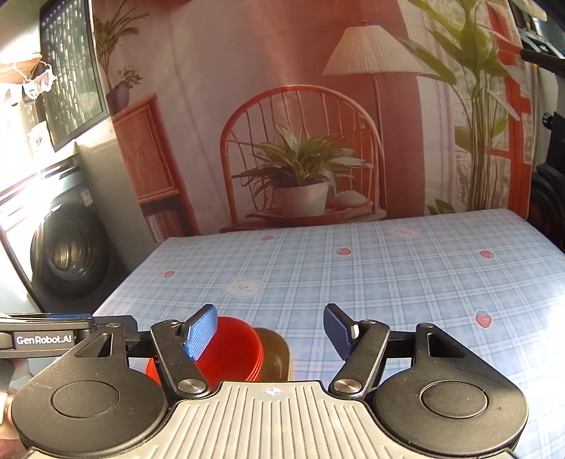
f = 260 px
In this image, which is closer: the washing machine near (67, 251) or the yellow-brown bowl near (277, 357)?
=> the yellow-brown bowl
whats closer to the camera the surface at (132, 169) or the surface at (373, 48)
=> the surface at (373, 48)
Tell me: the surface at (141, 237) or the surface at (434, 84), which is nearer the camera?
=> the surface at (434, 84)
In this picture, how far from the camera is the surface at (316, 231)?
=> about 569 millimeters
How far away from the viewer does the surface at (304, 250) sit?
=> about 507 millimeters
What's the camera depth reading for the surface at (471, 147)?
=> about 497 millimeters
